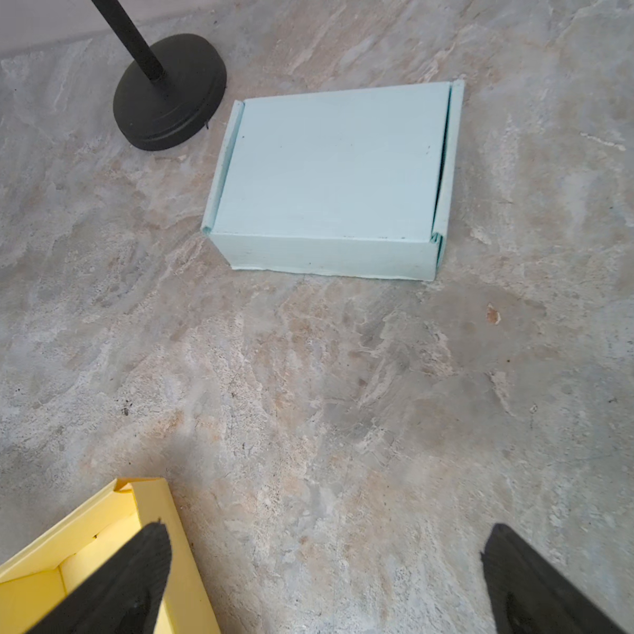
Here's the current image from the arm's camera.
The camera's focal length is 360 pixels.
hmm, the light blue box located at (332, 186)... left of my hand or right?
right

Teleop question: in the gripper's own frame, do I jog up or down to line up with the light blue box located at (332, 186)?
up

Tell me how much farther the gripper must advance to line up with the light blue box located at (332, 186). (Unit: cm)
17.6 centimeters

